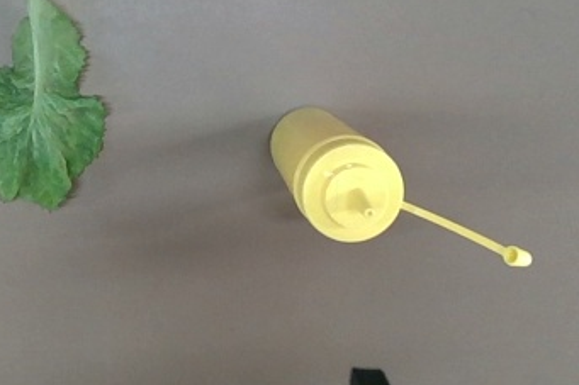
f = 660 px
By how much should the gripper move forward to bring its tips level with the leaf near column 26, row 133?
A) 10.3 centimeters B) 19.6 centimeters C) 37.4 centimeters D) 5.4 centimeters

C

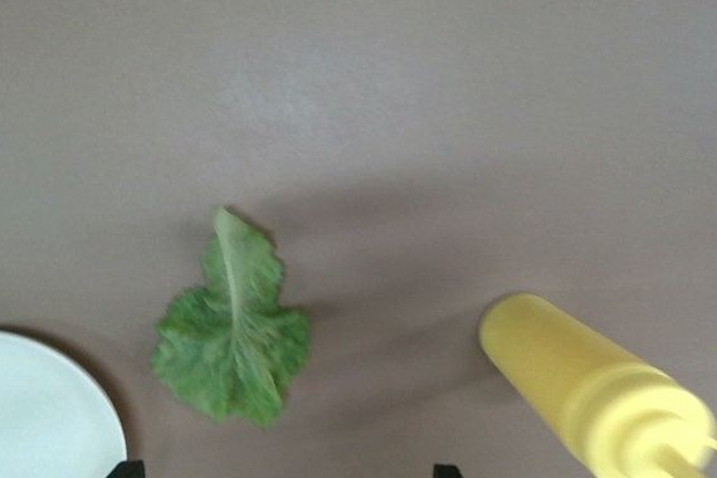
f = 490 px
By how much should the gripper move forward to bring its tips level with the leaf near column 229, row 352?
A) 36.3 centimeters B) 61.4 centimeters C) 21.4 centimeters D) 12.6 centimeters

C

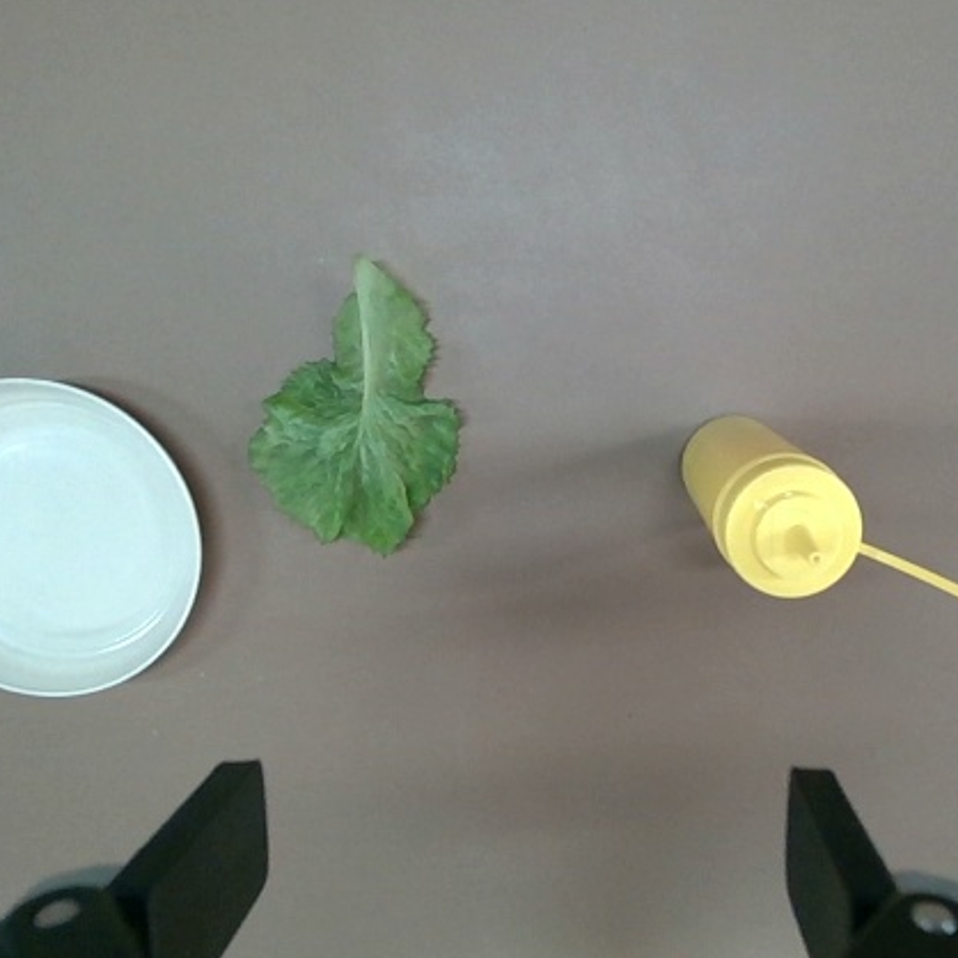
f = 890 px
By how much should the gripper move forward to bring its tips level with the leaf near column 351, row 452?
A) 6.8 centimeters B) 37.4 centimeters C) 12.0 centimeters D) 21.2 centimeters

B

